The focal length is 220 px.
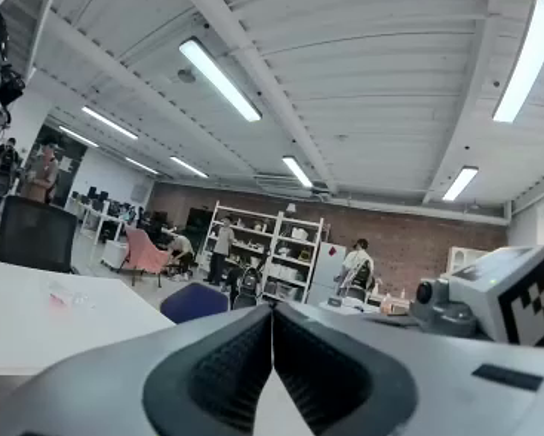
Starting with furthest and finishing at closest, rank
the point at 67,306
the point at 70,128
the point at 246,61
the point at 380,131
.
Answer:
the point at 70,128 > the point at 380,131 > the point at 246,61 > the point at 67,306

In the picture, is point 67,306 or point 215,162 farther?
point 215,162

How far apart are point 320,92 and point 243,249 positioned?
3842mm

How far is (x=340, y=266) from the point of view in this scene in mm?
4323

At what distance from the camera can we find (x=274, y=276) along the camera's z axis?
4.802 m

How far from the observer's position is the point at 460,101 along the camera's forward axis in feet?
5.387

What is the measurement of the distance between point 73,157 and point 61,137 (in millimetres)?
610

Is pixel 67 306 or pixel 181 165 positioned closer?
pixel 67 306

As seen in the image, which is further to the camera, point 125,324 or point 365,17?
point 365,17

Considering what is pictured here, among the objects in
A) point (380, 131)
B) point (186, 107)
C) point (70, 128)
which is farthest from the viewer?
point (70, 128)

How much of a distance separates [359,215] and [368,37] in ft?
12.839

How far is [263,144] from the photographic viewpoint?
3.921m

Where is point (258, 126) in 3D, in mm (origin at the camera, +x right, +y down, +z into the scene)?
(-206, -1428, 3319)

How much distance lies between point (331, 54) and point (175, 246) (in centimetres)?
427.7

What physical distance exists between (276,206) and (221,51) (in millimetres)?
3669

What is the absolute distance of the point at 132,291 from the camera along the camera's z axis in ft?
3.184

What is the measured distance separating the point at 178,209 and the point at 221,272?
2.015m

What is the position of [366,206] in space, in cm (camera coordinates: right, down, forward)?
(208.1, -22.2, 471.7)

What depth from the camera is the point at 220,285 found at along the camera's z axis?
16.094 ft

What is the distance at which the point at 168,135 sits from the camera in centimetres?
447.2

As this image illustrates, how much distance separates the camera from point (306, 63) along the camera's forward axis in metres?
1.879

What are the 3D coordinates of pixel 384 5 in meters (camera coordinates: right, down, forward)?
(0.822, -1.488, 1.090)

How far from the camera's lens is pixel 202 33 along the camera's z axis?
5.621ft
